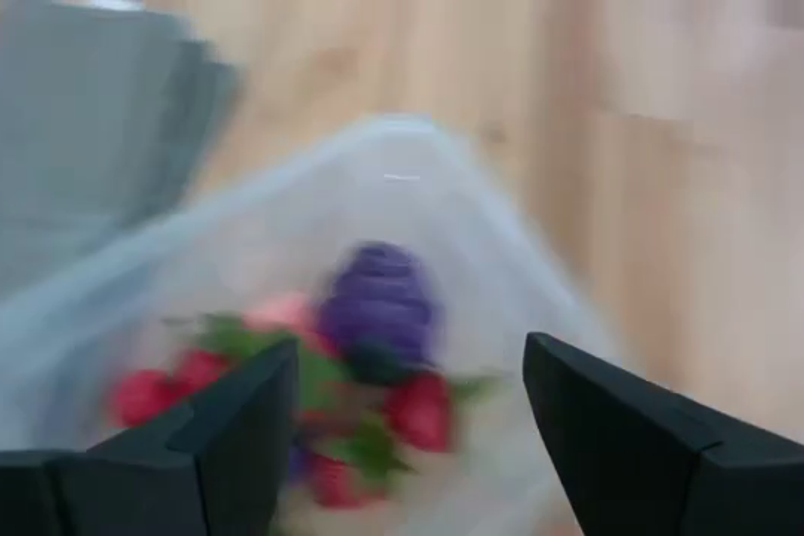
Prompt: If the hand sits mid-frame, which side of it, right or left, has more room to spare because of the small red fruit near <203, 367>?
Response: right

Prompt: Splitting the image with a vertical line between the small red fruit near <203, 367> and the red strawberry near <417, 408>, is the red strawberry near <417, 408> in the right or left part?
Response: right

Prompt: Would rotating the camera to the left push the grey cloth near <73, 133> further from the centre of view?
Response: no

